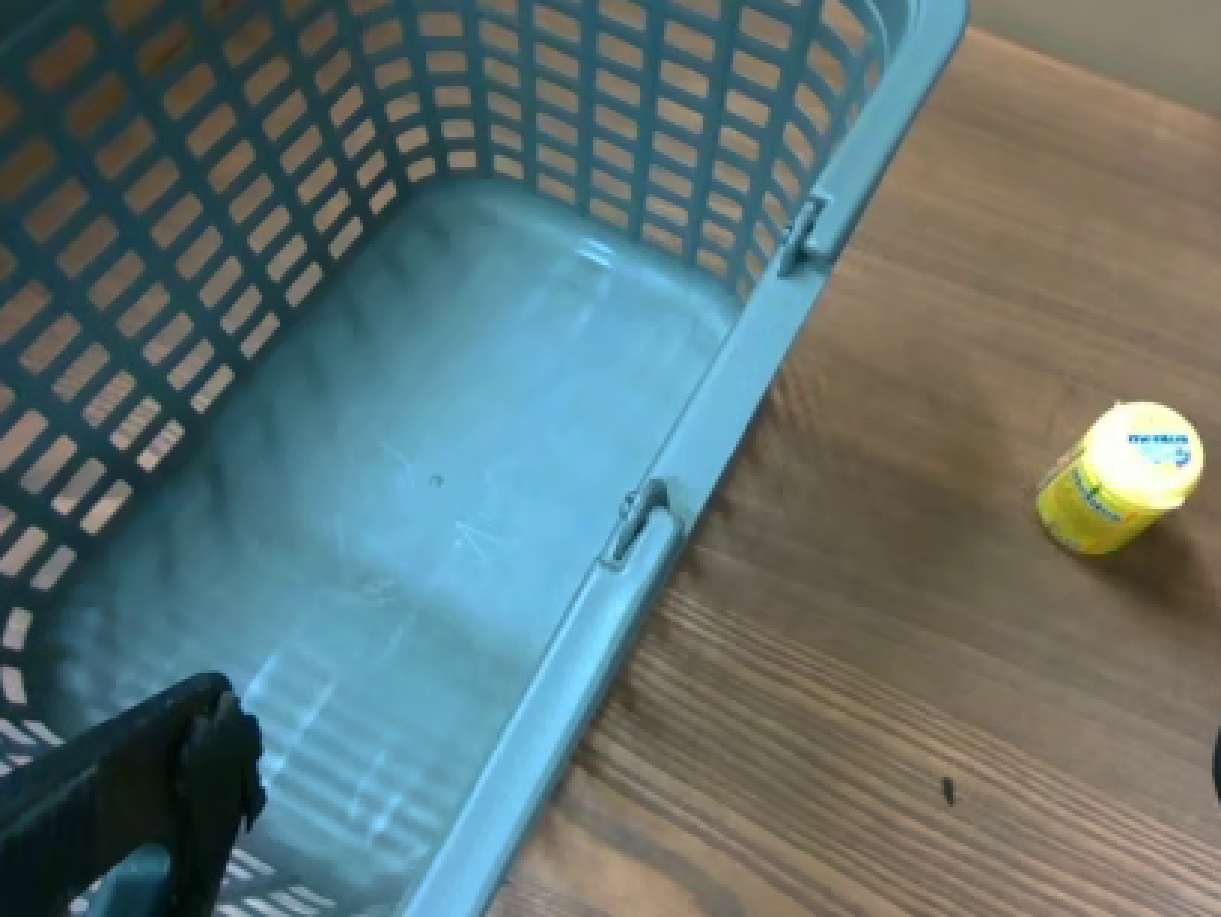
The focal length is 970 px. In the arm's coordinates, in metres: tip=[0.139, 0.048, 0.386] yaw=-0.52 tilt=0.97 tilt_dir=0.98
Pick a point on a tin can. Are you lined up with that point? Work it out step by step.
Tin can: pixel (1124, 480)
Going straight down, the gripper lands at: (641, 877)
Offset right in the image ≈ 0.225 m
Offset up in the image ≈ 0.175 m
Image right, in the arm's axes = (cos(yaw), sin(yaw)) = (cos(-0.52), sin(-0.52)) = (0.868, -0.497)
Image up, in the arm's axes = (-sin(yaw), cos(yaw)) = (0.497, 0.868)
Move = offset right · image right + offset up · image up = 0.225 · (0.868, -0.497) + 0.175 · (0.497, 0.868) = (0.282, 0.040) m
Goal = tip + move = (0.139, 0.048) + (0.282, 0.040) = (0.421, 0.088) m
Length of the move = √(0.282² + 0.040²) = 0.285 m
Lined up (within 0.02 m)? 0.285 ≥ 0.02, so no
